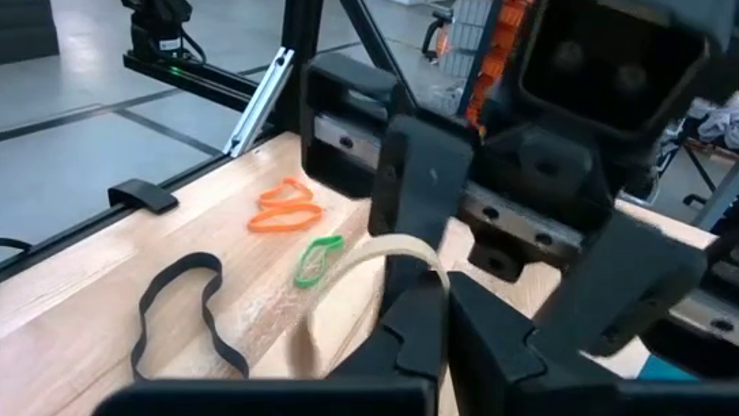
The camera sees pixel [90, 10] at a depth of 355.2 centimetres.
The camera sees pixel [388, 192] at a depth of 14.9 centimetres.
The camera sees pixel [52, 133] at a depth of 203.5 centimetres.
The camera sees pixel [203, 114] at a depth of 250.6 centimetres.
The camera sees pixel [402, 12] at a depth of 491.1 centimetres.
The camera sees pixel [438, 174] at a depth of 13.5 centimetres.
